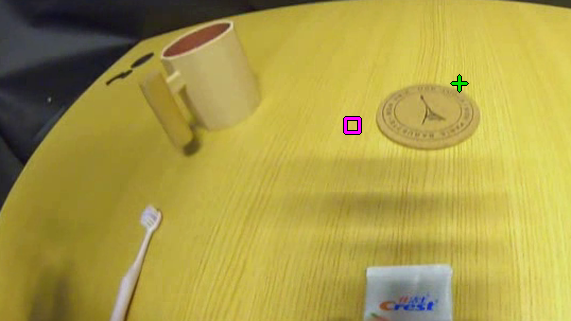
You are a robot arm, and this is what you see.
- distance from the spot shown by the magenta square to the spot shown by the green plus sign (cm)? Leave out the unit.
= 12.1
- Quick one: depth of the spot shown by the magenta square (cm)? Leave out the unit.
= 29.7
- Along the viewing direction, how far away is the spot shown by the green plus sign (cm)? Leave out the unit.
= 29.9
